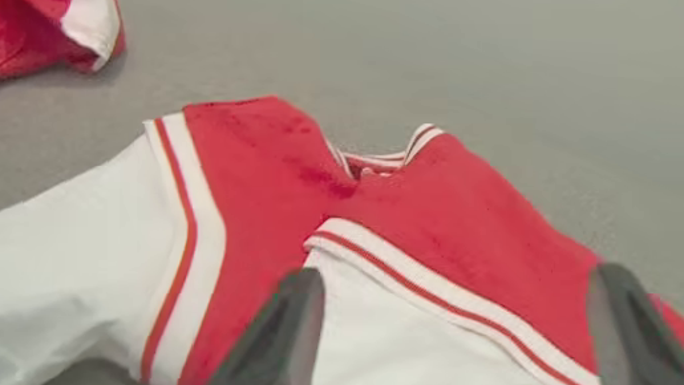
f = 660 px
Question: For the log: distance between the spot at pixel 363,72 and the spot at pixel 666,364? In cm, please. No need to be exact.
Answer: Approx. 44 centimeters

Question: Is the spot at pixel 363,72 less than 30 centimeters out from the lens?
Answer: No

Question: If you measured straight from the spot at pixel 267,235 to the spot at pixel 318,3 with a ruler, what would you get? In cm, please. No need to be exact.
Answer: Approx. 64 centimeters

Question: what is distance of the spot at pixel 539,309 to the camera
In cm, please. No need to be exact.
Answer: Approx. 24 centimeters

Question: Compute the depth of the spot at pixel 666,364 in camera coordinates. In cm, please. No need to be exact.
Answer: Approx. 8 centimeters

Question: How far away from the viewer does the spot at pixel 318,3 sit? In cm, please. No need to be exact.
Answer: Approx. 85 centimeters

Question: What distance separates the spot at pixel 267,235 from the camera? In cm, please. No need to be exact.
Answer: Approx. 26 centimeters

